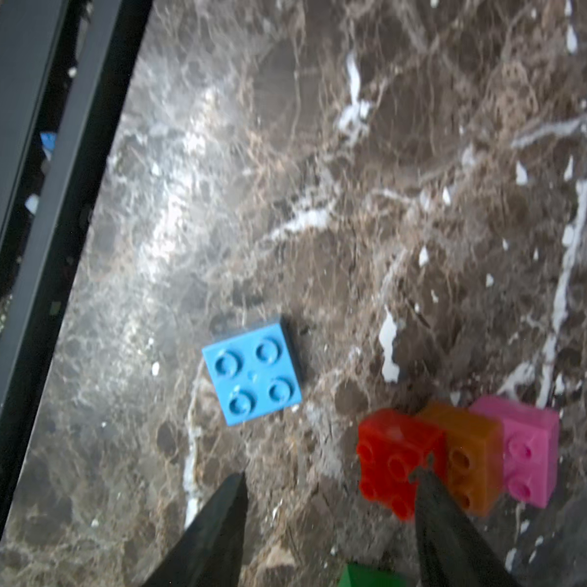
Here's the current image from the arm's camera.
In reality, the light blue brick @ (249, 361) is 33 mm wide.
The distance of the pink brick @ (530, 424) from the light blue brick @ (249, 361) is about 115 mm.
